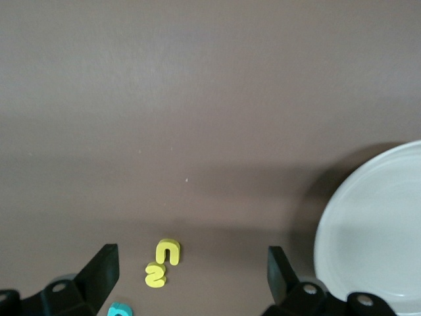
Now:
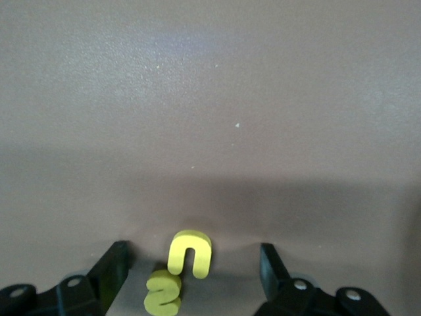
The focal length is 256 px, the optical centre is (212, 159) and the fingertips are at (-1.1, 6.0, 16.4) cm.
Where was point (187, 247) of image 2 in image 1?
[165, 248]
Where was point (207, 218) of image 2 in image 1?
[175, 232]
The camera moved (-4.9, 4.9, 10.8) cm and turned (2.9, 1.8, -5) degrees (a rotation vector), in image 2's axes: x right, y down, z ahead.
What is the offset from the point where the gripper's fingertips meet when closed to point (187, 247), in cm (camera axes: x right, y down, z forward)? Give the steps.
Match in image 1: (165, 248)
Lens distortion: small
Corrected for the turn = (165, 248) rotated by (-2.9, -1.8, 5) degrees = (147, 259)
Parallax in x = 147 - 187 = -40 px
Pixels from centre = 147 - 212 = -65 px
Depth = (focal length * move right - pixels from centre * move ahead) / parallax = (256 * (-4.9) - (-65) * 10.8) / (-40) = (-1254.4 - (-702)) / (-40) = -552.4 / (-40) = 13.8 cm
Right of the camera = (x - centre x) * depth / focal length = (187 - 212) * 13.8 / 256 = -1.3 cm
Down from the camera = (y - centre y) * depth / focal length = (247 - 159) * 13.8 / 256 = 4.7 cm
Offset = (right, down, depth) - fingertips = (-1.3, 4.7, 13.8) - (-1.1, 6.0, 16.4) = (-0.2, -1.3, -2.6) cm
Between the fingers? maybe
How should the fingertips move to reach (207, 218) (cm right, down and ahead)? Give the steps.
Match in image 1: (175, 232)
Lens distortion: small
Corrected for the turn = (175, 232) rotated by (-2.9, -1.8, 5) degrees = (159, 243)
Parallax in x = 159 - 207 = -48 px
Pixels from centre = 159 - 212 = -53 px
Depth = (focal length * move right - pixels from centre * move ahead) / parallax = (256 * (-4.9) - (-53) * 10.8) / (-48) = (-1254.4 - (-572.4)) / (-48) = -682 / (-48) = 14.2 cm
Right of the camera = (x - centre x) * depth / focal length = (207 - 212) * 14.2 / 256 = -0.3 cm
Down from the camera = (y - centre y) * depth / focal length = (218 - 159) * 14.2 / 256 = 3.3 cm
Offset = (right, down, depth) - fingertips = (-0.3, 3.3, 14.2) - (-1.1, 6.0, 16.4) = (0.8, -2.7, -2.2) cm
Between the fingers? no
